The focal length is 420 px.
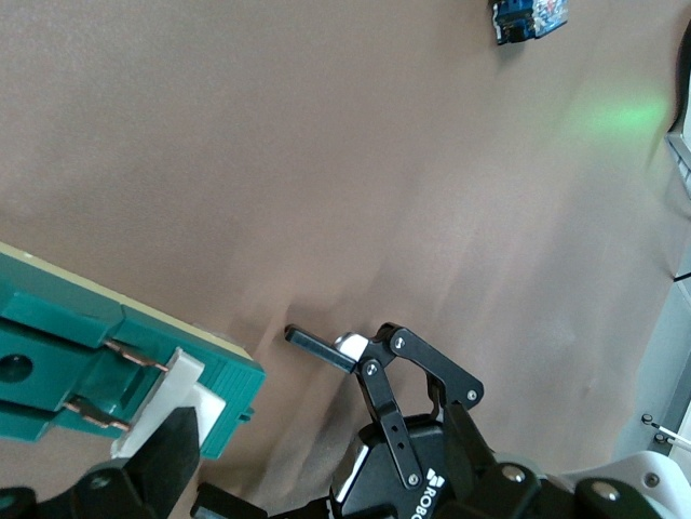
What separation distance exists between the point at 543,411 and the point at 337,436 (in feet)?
0.86

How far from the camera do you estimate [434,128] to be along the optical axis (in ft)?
0.83

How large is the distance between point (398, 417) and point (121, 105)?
186 millimetres

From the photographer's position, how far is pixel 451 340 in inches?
12.11

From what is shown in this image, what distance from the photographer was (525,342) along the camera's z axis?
1.213 feet

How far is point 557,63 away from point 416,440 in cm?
28.9

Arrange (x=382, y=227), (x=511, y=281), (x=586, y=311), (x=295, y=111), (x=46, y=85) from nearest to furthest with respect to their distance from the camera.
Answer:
1. (x=46, y=85)
2. (x=295, y=111)
3. (x=382, y=227)
4. (x=511, y=281)
5. (x=586, y=311)

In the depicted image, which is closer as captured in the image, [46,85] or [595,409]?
[46,85]

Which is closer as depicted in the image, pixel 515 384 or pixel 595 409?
pixel 515 384

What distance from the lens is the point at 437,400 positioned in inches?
8.76

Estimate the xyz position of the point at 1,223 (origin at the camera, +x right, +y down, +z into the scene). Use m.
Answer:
(-0.122, -0.013, 0.145)

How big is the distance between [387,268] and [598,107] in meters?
0.26

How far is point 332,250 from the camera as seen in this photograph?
0.23 m

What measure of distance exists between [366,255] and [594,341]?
347 millimetres

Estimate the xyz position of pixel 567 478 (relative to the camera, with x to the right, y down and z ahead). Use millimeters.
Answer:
(139, 138, 263)

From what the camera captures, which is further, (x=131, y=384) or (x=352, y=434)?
(x=352, y=434)

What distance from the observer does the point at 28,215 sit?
14.9 cm

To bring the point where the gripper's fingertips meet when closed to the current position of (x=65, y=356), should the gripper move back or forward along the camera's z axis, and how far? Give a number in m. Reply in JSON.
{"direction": "back", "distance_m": 0.040}

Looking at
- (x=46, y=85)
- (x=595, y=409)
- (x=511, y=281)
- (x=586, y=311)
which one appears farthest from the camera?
(x=595, y=409)

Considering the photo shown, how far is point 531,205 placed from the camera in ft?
1.09

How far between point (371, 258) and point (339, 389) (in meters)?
0.08

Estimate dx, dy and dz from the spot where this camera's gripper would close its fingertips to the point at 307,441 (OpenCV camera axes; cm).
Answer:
(-1.4, 4.8, 8.4)

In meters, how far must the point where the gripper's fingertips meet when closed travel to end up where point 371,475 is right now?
0.07

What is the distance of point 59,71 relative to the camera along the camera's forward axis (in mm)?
146

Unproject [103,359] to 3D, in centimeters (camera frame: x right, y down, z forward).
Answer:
(-8.2, 3.3, 13.9)

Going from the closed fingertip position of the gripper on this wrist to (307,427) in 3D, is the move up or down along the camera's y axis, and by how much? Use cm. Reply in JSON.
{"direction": "down", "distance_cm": 3.8}

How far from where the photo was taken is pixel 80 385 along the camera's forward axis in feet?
0.44
